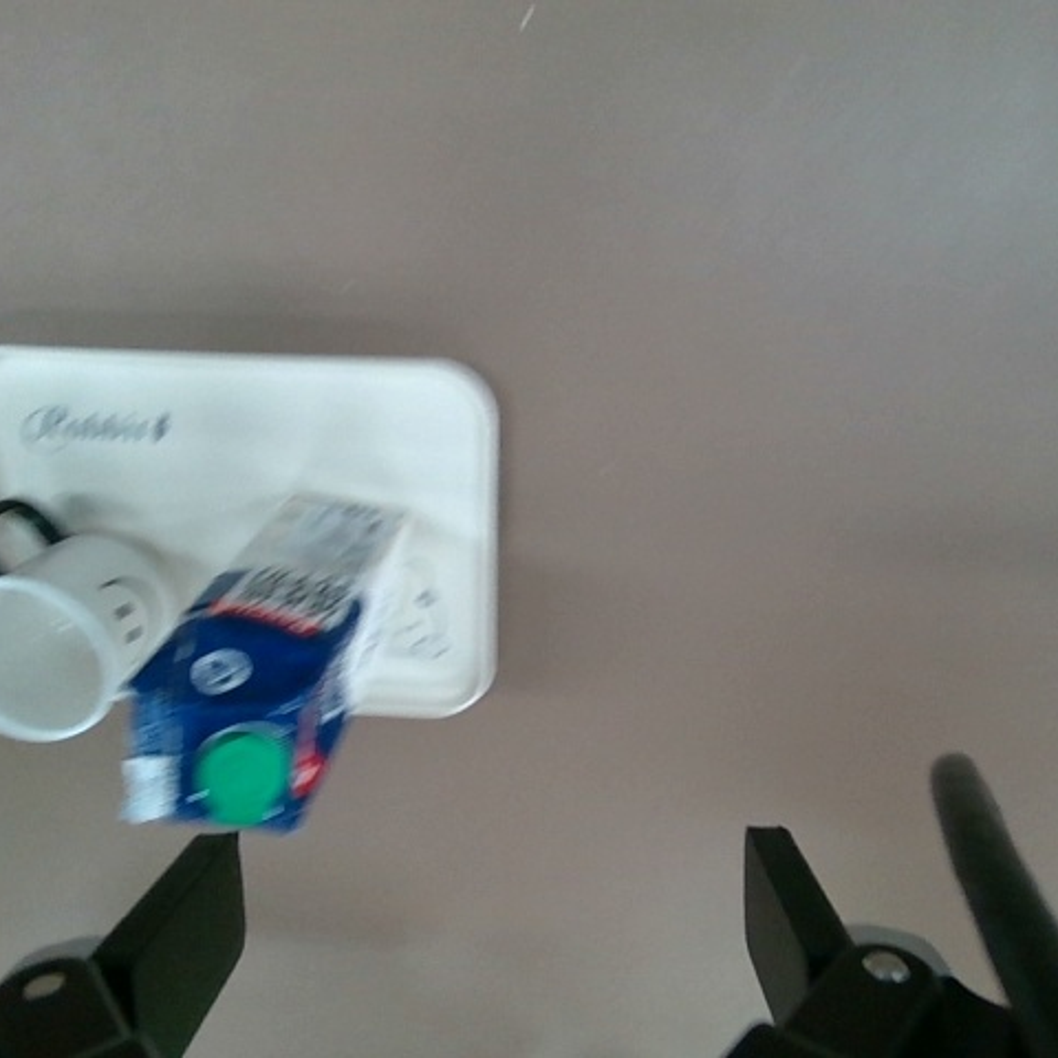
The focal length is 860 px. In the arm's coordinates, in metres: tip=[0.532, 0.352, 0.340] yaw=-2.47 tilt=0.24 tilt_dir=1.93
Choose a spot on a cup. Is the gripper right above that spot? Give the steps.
Cup: at (38, 644)
Where the gripper would land: (567, 436)
Error right in the picture ~ -0.302 m
Error up in the picture ~ -0.110 m
Picture right, in the arm's axes = (cos(yaw), sin(yaw)) = (cos(-2.47), sin(-2.47)) = (-0.783, -0.622)
Picture up, in the arm's axes = (-sin(yaw), cos(yaw)) = (0.622, -0.783)
Move = error right * picture right + error up * picture up = -0.302 * (-0.783, -0.622) + (-0.110) * (0.622, -0.783) = (0.168, 0.274) m
Goal = tip + move = (0.532, 0.352) + (0.168, 0.274) = (0.700, 0.626) m
Length of the move = sqrt(0.168**2 + 0.274**2) = 0.321 m
Lined up (within 0.02 m)? 0.321 >= 0.02, so no
